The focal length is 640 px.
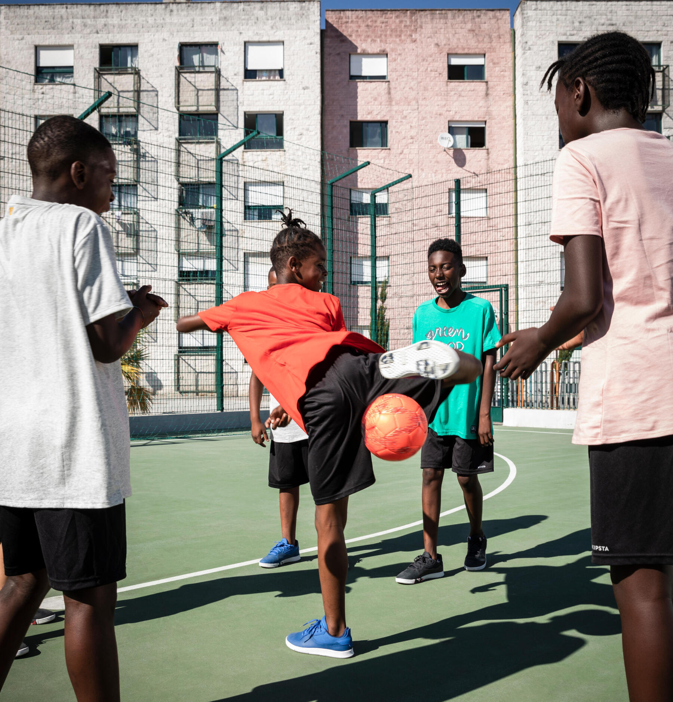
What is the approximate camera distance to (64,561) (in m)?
1.63

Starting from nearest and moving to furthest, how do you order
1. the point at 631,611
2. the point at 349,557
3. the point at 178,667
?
1. the point at 631,611
2. the point at 178,667
3. the point at 349,557

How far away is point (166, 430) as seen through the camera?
34.1 ft

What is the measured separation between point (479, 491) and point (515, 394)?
354 inches

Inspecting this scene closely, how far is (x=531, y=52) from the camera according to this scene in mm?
22281

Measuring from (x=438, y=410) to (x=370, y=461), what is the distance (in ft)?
4.65

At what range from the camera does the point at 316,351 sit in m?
2.52

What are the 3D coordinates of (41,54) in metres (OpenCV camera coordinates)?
(-10.62, -10.66, 23.17)

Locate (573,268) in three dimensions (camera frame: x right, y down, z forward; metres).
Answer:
(0.61, -0.21, 1.65)

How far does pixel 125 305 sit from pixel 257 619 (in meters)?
1.85

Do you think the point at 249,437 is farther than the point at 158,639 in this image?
Yes

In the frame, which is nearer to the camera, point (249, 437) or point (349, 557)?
point (349, 557)

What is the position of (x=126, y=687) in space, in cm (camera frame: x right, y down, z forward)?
(-74, 119, 228)

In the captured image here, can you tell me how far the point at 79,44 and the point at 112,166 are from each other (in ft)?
81.8

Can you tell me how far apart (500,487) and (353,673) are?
4.02 meters

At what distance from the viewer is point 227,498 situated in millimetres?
5617

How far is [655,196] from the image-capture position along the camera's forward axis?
1642 mm

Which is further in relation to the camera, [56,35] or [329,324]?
[56,35]

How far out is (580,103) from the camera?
1812mm

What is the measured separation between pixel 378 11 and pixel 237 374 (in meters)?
15.5

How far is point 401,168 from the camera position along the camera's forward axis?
23125 millimetres

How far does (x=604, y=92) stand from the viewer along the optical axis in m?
1.78

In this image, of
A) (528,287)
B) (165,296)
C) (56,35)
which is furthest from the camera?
(56,35)
